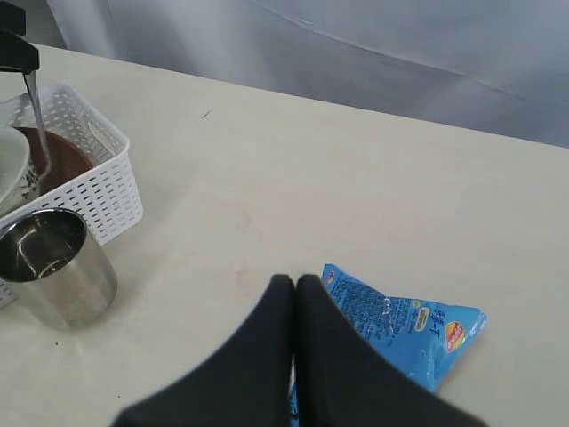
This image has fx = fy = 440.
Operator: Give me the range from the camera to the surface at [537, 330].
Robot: 34.3 cm.
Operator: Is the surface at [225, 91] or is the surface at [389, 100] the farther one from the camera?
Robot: The surface at [389, 100].
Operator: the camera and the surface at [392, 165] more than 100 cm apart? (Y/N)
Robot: N.
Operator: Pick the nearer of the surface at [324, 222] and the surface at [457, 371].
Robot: The surface at [457, 371].
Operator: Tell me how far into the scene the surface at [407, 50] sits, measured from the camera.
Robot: 77.7 cm.
